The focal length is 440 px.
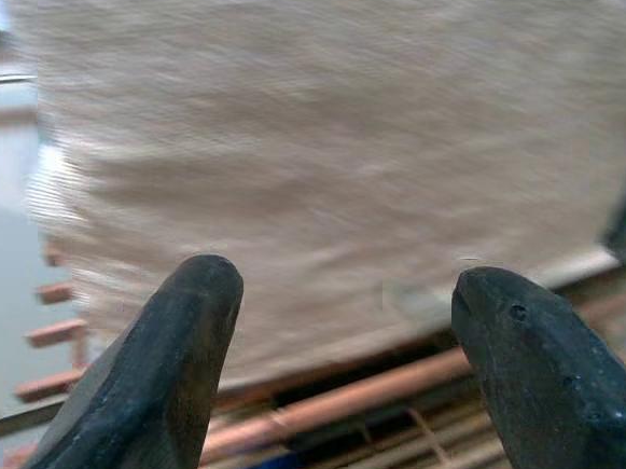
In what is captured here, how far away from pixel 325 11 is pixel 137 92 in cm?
7.3

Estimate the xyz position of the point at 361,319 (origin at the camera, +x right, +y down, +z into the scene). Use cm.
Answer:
(2.9, 5.0, 25.1)

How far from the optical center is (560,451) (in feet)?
0.204

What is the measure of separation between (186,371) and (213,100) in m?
0.118

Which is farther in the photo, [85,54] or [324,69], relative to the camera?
[324,69]

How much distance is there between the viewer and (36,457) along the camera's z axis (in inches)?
2.03

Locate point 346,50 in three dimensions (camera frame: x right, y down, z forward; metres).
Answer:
(0.013, -0.071, 0.164)

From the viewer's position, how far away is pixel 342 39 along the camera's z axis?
16.1 cm

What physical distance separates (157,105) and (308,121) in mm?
58

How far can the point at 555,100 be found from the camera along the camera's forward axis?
0.710 ft

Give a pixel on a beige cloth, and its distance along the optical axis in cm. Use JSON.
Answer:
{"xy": [324, 146], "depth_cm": 18.3}

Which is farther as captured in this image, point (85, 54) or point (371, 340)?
point (371, 340)

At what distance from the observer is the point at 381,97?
17.9cm

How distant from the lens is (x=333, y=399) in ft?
0.878

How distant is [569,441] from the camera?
0.060 meters

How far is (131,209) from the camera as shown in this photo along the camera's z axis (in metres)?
0.174

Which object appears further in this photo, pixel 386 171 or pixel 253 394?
pixel 253 394

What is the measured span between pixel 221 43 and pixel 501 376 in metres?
0.134
